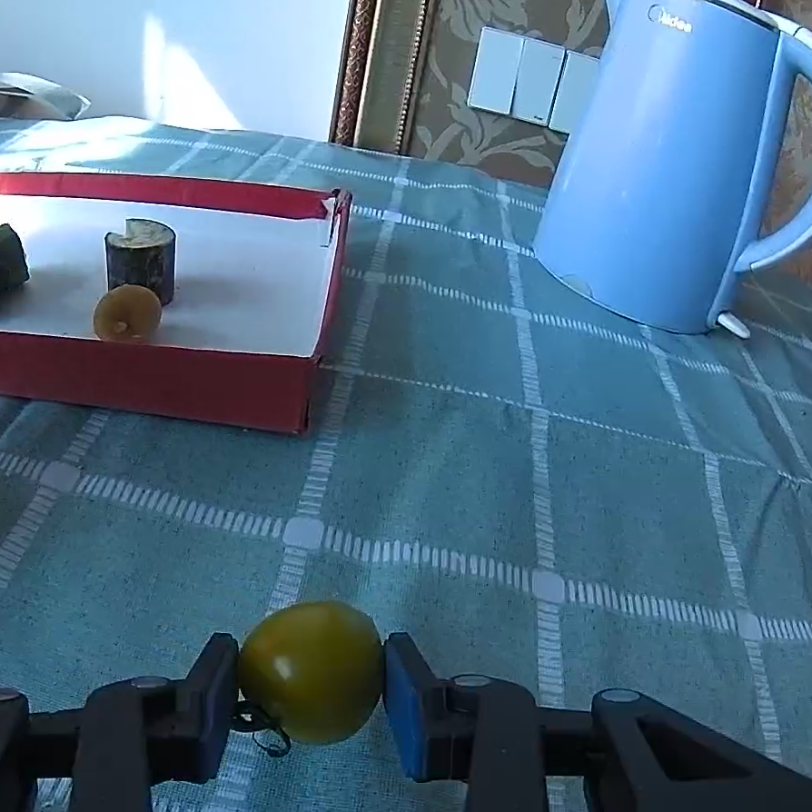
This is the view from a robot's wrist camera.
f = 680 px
Input: Where should a robot be, right or left of the small brown fruit at column 125, row 315, to push it away from the side edge of the picture it's nearest?
1: right
2: left
Output: 2: left
Input: If the arm picks up objects in order from the left of the image to the right, which does it grab first, the small brown fruit at column 125, row 315 or the green tomato at column 312, row 659?
1: the green tomato
2: the small brown fruit
Output: 2: the small brown fruit
Input: If a depth cutoff kept only the closer of the green tomato at column 312, row 659 and the small brown fruit at column 125, row 315, would the green tomato at column 312, row 659 be cut out?
1: yes
2: no
Output: 2: no
Input: Reading the picture upward from its lower edge, which comes last, the small brown fruit at column 125, row 315 or the green tomato at column 312, row 659?
1: the green tomato
2: the small brown fruit
Output: 2: the small brown fruit
Input: If this scene were split into depth-ordered layers for compositing, would the layer for the green tomato at column 312, row 659 sit above the layer for the small brown fruit at column 125, row 315?
1: no
2: yes
Output: 2: yes
